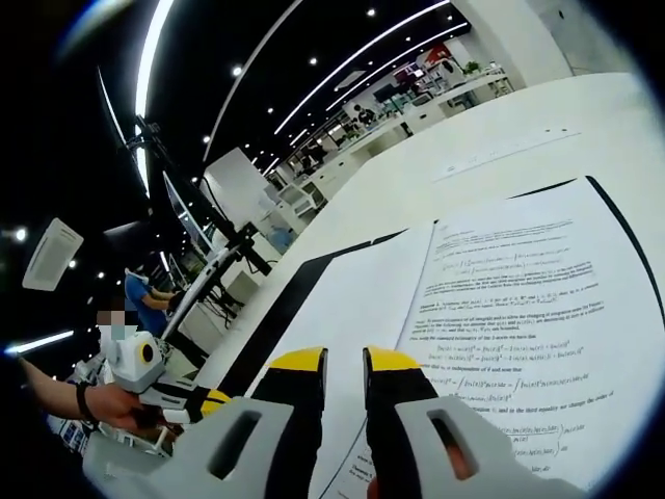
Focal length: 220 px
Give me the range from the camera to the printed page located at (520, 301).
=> Around 9.9 centimeters
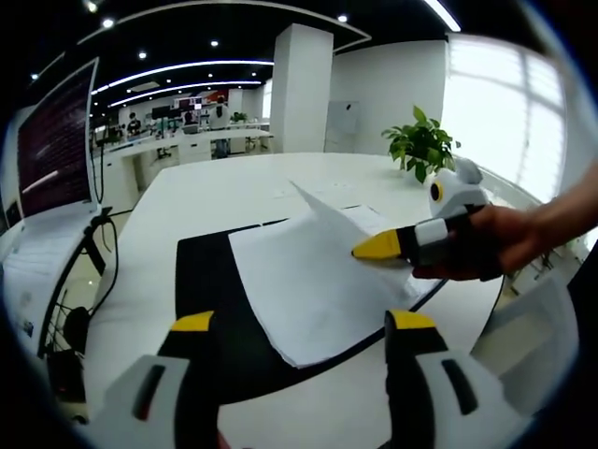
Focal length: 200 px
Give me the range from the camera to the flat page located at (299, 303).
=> Around 25.3 centimeters
